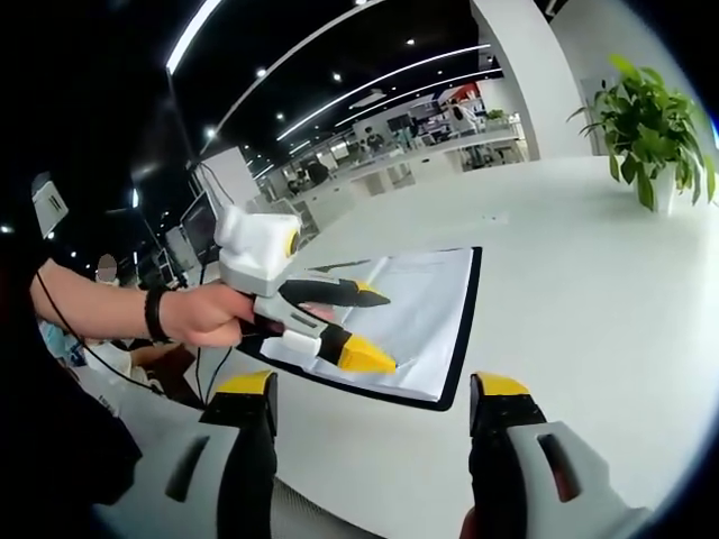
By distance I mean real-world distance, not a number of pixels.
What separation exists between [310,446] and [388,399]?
0.364 ft

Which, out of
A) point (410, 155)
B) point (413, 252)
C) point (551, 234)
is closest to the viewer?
point (551, 234)

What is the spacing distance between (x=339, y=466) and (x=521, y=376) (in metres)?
0.212

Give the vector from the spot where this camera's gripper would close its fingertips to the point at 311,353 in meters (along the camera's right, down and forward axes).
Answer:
(-0.051, 0.003, 0.060)

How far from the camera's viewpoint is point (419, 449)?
178mm

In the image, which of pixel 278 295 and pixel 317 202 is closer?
pixel 278 295

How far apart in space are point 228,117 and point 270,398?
435.2cm

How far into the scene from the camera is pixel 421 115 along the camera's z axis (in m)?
4.167

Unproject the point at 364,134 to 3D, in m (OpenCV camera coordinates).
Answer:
(-0.088, -3.236, 4.777)

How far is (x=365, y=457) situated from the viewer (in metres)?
0.190

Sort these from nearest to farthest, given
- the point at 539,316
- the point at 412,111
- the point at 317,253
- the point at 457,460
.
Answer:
the point at 457,460 < the point at 539,316 < the point at 317,253 < the point at 412,111

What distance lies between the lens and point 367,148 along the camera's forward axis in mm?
4816

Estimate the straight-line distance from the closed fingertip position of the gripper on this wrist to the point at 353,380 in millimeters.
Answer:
166

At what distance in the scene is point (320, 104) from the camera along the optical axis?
4150 mm

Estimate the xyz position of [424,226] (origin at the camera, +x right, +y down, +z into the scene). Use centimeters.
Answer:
(14.9, -13.1, 61.6)

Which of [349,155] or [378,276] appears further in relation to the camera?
[349,155]

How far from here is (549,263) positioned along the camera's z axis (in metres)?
0.298

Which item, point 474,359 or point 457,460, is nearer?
point 457,460

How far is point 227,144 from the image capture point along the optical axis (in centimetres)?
381.6

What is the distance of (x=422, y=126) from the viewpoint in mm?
4310

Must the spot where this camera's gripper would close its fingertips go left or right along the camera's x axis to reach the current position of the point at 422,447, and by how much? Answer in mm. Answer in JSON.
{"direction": "right", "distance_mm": 48}

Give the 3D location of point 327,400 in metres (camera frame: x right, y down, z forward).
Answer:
(-0.053, 0.163, 0.274)

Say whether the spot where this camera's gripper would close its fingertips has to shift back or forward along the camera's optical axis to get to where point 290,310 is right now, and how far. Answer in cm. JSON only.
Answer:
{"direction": "forward", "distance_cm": 7.7}

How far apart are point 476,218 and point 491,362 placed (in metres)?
0.405

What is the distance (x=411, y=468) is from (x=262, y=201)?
4.096m

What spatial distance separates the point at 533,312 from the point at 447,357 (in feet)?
0.422

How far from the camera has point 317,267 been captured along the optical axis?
2.237 ft
